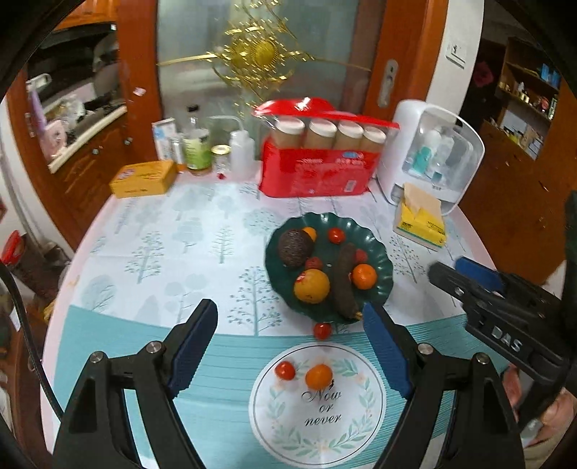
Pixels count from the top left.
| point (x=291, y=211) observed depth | 0.500 metres |
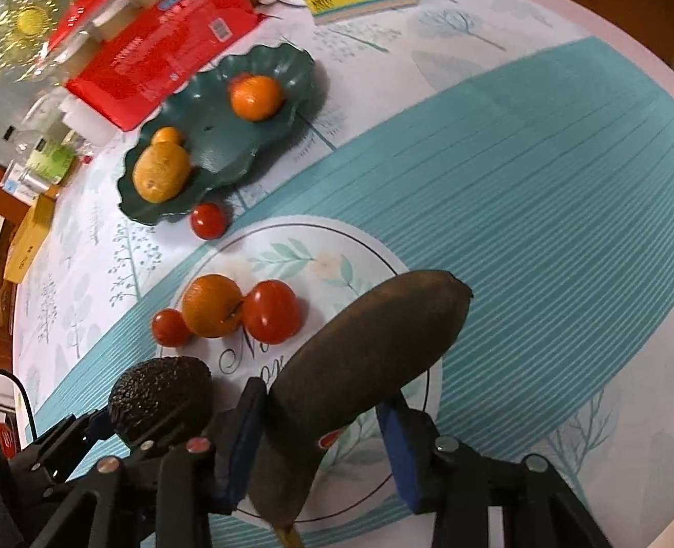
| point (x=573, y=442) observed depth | 0.112 metres |
